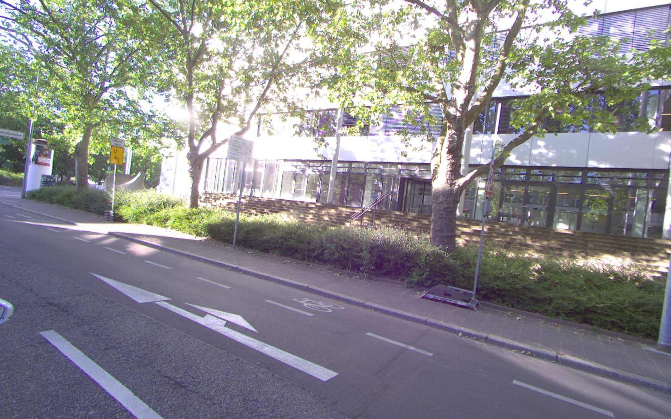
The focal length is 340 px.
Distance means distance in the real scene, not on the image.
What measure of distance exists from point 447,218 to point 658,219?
15925mm

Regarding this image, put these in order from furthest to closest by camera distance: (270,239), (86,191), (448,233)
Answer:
(86,191) > (270,239) > (448,233)

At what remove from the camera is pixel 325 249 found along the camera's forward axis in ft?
31.8

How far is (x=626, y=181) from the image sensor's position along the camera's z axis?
67.0ft

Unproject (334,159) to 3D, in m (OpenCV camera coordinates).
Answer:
(-0.12, -3.37, 20.41)

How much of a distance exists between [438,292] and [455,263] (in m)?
1.03

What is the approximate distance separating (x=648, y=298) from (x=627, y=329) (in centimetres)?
86

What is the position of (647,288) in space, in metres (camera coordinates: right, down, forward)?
(6.53, 1.40, 7.25)

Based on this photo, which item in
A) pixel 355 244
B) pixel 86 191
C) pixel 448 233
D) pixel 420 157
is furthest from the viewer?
pixel 420 157

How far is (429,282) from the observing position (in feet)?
26.6

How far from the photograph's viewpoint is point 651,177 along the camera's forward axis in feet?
52.7

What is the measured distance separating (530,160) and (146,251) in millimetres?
18434

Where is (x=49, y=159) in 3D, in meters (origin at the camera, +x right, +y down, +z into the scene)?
(-22.27, -4.44, 26.67)

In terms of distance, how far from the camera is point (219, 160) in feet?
112

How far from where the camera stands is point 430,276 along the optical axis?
8093 mm

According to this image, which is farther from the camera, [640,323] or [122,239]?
[122,239]

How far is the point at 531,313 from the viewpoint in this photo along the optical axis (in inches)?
277

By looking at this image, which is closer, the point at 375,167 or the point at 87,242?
the point at 87,242

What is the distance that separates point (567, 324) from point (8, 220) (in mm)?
17109

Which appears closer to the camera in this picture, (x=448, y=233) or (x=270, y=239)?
(x=448, y=233)

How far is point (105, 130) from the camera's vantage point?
2380cm

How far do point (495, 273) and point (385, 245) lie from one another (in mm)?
2613

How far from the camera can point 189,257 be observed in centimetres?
963
